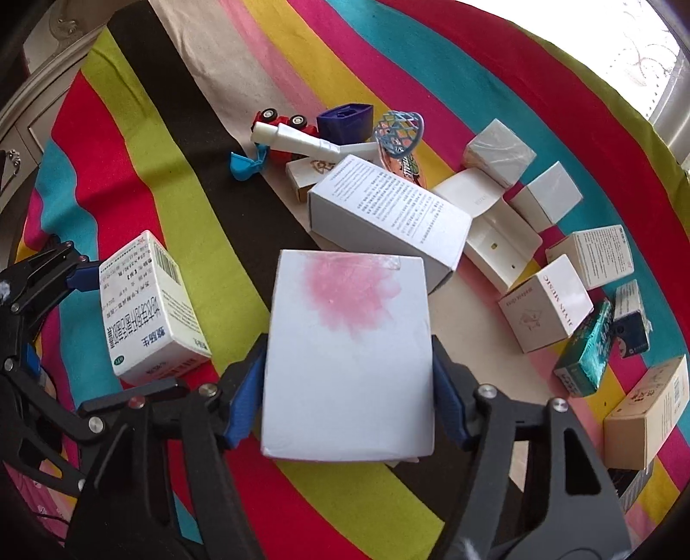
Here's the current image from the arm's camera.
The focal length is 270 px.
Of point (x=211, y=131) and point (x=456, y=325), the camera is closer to point (x=456, y=325).
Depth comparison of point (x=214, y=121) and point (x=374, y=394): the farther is point (x=214, y=121).
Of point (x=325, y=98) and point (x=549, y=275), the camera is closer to point (x=549, y=275).
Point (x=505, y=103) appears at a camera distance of 17.1 cm.
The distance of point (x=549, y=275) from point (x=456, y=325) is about 6.0 cm.
